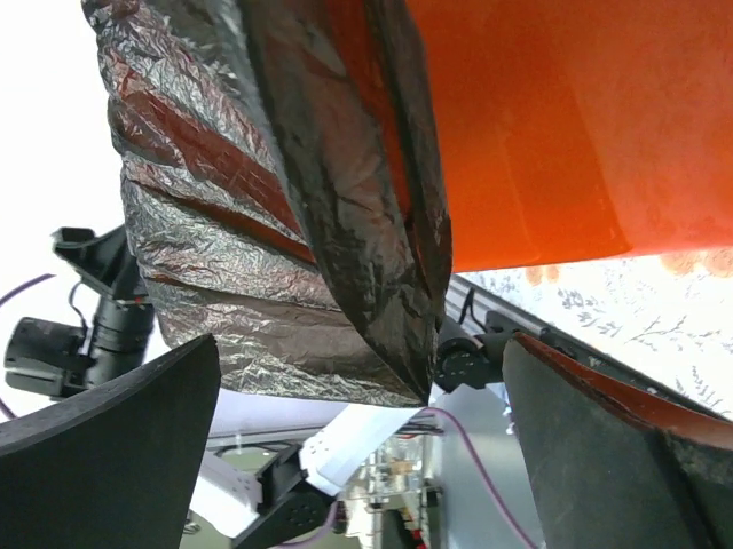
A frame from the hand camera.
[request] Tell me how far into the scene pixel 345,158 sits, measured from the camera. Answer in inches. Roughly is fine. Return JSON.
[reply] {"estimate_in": 5}
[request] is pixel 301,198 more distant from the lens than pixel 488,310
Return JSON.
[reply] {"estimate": false}
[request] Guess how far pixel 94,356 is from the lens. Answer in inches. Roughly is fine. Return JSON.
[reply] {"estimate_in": 19}
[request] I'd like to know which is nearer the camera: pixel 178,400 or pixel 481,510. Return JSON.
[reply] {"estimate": "pixel 178,400"}
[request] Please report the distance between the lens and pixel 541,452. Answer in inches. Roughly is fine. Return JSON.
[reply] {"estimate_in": 5}
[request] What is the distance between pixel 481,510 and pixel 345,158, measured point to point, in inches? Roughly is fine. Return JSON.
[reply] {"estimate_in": 31}
